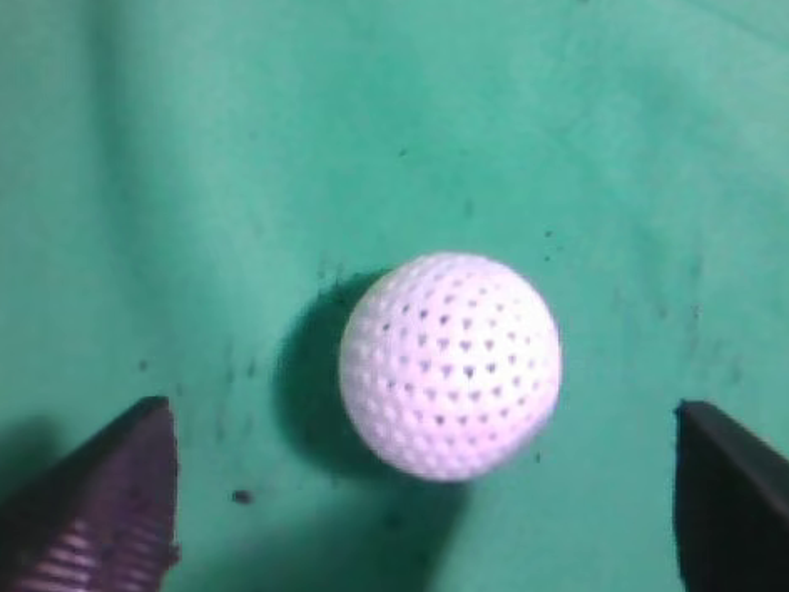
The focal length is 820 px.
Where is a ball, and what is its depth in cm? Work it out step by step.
Location: (450, 341)
Edges: (368, 445), (529, 284)
Size in pixels = sqrt((529 - 368)**2 + (445 - 284)**2) = 228 px
Real size ~ 4.1 cm
Distance from the camera = focal length * real size / size in pixels = 820 * 4.1 / 228 = 14.7 cm
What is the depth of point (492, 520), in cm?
18.1
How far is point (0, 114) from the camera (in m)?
0.164
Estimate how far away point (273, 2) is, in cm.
16.7
